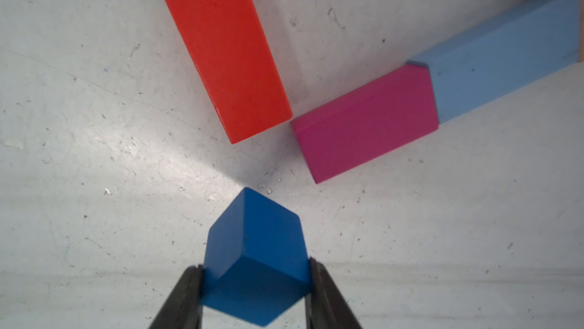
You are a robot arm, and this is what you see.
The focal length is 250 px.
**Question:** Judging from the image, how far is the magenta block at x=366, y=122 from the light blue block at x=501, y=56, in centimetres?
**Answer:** 6.1 centimetres

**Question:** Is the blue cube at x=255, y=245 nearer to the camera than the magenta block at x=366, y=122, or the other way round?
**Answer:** The blue cube

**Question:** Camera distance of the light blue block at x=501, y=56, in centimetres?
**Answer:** 10.5 centimetres

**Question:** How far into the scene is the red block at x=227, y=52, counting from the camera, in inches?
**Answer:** 3.9 inches

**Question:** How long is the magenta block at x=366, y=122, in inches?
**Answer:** 2.4 inches

